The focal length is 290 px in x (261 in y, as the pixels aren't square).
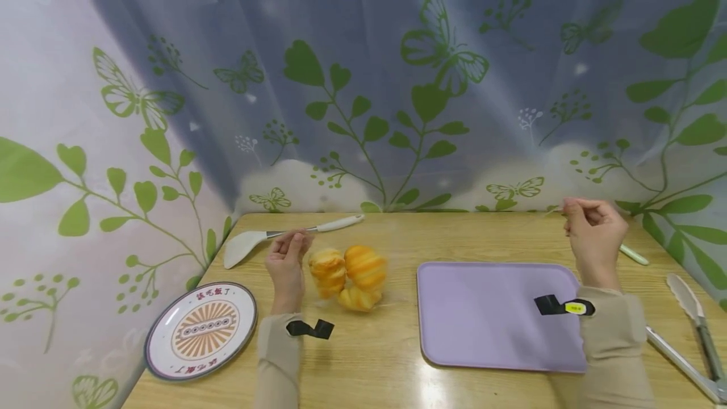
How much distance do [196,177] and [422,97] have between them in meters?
0.523

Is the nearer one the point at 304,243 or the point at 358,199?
the point at 304,243

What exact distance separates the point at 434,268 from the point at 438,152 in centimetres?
26.9

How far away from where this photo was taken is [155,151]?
0.548 meters

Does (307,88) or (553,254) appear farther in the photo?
(553,254)

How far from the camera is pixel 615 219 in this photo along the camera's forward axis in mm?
363

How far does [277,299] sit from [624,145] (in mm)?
696

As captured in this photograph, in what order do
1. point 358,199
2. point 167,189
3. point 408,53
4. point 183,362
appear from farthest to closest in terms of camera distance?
point 358,199 > point 167,189 > point 183,362 > point 408,53

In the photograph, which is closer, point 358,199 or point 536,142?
point 536,142

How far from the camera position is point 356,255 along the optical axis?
1.601 ft

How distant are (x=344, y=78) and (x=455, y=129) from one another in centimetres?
22.9

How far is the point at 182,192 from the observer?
598mm

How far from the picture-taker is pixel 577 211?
1.278 feet

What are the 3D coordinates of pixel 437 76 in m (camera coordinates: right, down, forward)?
(0.120, -0.231, 0.464)

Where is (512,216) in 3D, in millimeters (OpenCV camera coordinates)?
(370, 34, 712)

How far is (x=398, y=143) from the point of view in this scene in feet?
1.940

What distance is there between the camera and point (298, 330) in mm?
407

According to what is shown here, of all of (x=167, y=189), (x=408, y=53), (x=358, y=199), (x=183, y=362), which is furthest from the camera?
(x=358, y=199)

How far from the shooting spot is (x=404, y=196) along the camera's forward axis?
70.6 cm

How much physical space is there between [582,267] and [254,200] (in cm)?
71.9

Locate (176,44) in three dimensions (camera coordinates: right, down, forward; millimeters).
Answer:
(-335, -320, 513)

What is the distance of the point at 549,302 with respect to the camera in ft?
1.240

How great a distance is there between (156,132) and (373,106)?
0.424m
